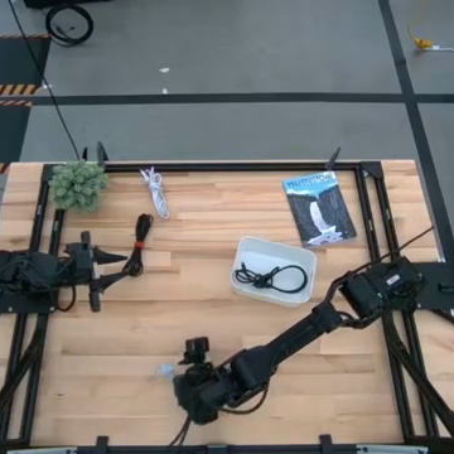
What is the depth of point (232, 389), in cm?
75.1
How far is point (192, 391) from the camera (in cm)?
74.2
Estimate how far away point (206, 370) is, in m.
0.85
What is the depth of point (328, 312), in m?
0.69
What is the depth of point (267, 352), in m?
0.73
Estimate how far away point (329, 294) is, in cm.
70.4
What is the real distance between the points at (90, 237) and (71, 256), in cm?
7.1
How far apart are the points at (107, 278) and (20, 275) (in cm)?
17.7
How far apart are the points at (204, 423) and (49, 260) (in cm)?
46.8
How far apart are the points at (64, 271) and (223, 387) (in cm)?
41.2
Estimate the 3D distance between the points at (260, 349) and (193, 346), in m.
0.19
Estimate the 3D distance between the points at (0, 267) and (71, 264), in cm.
14.5
